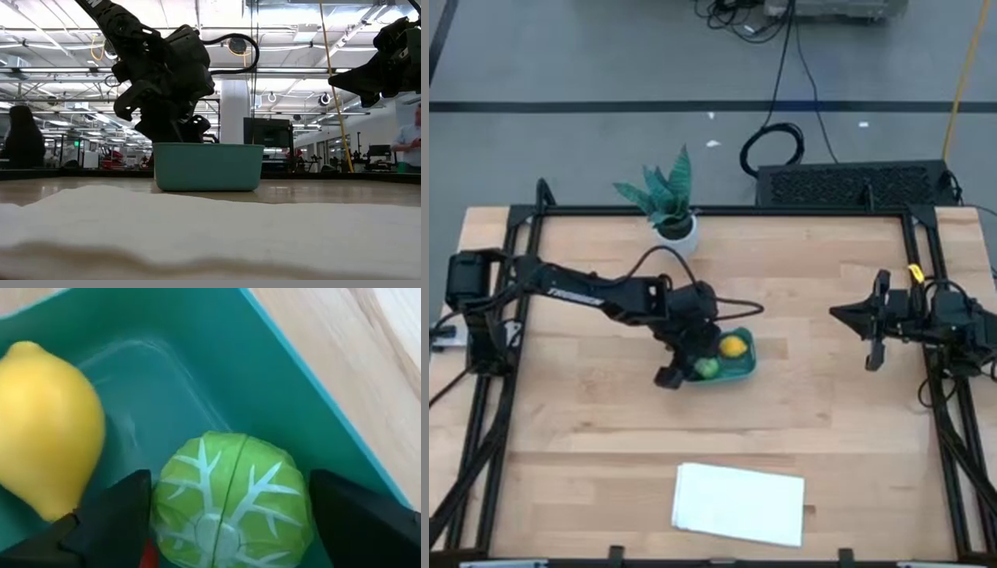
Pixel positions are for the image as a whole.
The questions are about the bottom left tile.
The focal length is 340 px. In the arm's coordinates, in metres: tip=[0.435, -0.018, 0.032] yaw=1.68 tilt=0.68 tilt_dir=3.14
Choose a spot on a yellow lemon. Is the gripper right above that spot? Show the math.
Yellow lemon: at (35, 431)
Where the gripper would land: (235, 487)
Error right in the image ≈ -0.061 m
Error up in the image ≈ 0.015 m
Image right, in the arm's axes = (cos(yaw), sin(yaw)) = (cos(1.68), sin(1.68)) = (-0.109, 0.994)
Image up, in the arm's axes = (-sin(yaw), cos(yaw)) = (-0.994, -0.109)
Move = error right × image right + error up × image up = -0.061 × (-0.109, 0.994) + 0.015 × (-0.994, -0.109) = (-0.008, -0.062) m
Target = tip + move = (0.435, -0.018) + (-0.008, -0.062) = (0.427, -0.080) m
Length of the move = √((-0.008)² + (-0.062)²) = 0.063 m
Lined up (within 0.02 m)? 0.063 ≥ 0.02, so no
